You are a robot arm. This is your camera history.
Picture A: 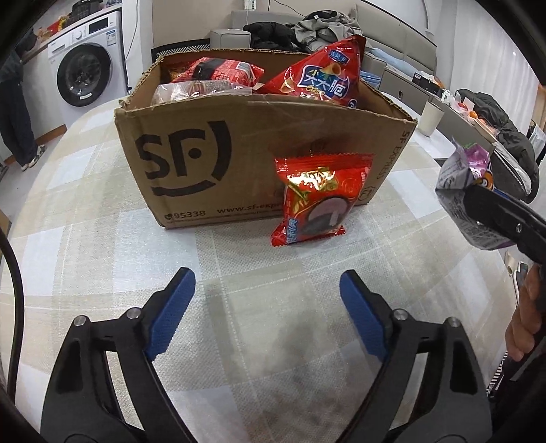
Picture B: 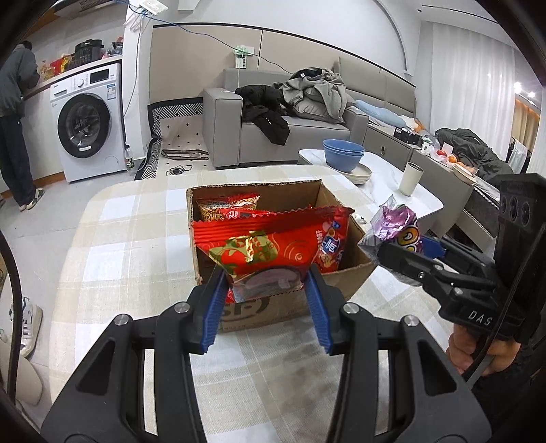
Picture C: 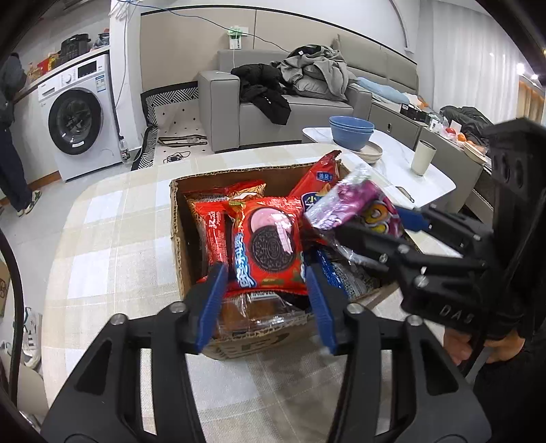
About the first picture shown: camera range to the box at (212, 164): 0.151 m
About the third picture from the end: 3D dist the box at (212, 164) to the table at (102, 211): 0.205 m
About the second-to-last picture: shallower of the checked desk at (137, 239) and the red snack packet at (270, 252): the red snack packet
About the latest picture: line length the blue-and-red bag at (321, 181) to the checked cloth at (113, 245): 0.408 m
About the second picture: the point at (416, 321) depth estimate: 0.062 m
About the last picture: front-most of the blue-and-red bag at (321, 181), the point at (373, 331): the point at (373, 331)
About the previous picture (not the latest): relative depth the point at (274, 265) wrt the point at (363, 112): -2.422 m
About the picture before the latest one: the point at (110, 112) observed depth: 1.438 m
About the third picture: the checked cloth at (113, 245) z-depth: 0.346 m
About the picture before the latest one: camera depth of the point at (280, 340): 0.314 m
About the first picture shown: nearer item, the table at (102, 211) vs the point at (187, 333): the point at (187, 333)
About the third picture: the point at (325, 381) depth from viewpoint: 0.211 m
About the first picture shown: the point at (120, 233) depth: 0.213 m
